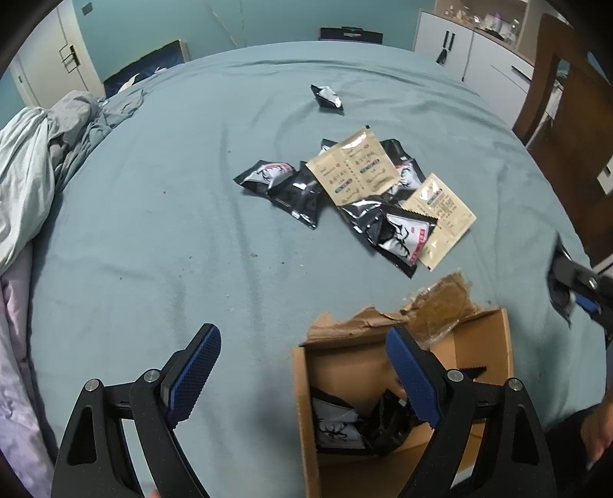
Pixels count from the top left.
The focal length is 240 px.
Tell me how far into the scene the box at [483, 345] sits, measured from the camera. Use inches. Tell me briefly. 6.2 in from the camera.
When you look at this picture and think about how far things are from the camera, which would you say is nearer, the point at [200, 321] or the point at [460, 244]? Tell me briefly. Going with the point at [200, 321].
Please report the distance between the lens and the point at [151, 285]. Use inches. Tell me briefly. Maybe 8.7 in.
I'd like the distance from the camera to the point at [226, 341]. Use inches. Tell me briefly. Approximately 7.9 in.
